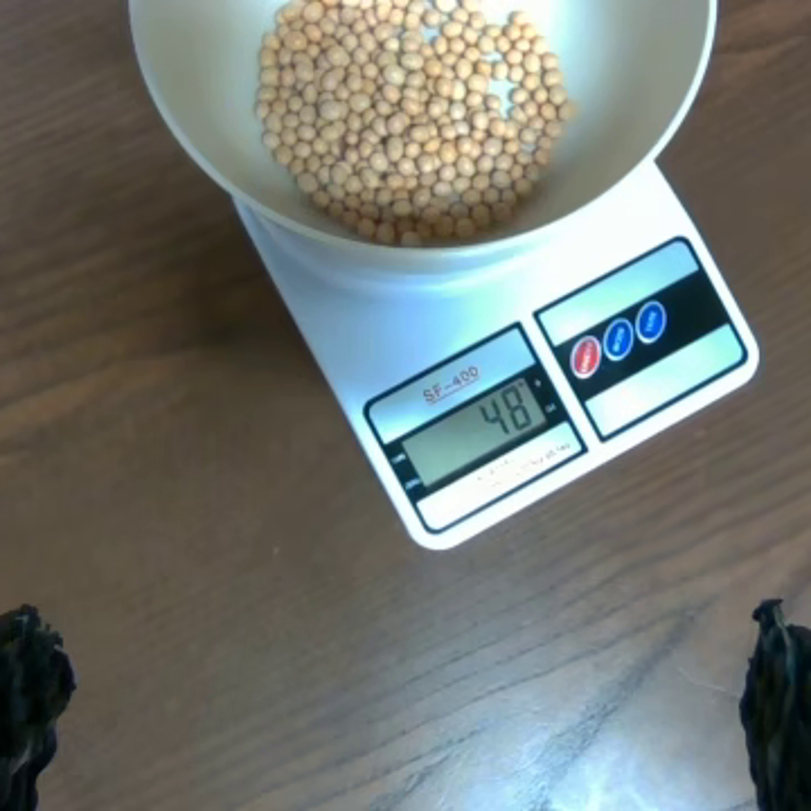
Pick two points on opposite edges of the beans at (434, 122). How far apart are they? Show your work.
Actual size ≈ 11.0 cm
Edges: (260, 122), (566, 122)
Size in pixels = 566 − 260 = 306 px
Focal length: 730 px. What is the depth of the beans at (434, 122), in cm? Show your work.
Distance = focal length × actual size / size in pixels = 730 × 11.0 / 306 = 26.2 cm
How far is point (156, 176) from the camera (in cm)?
30.6
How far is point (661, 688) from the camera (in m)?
0.27
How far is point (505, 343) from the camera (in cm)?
27.4
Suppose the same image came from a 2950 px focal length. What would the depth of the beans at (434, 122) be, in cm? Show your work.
Distance = focal length × actual size / size in pixels = 2950 × 11.0 / 306 = 106.0 cm
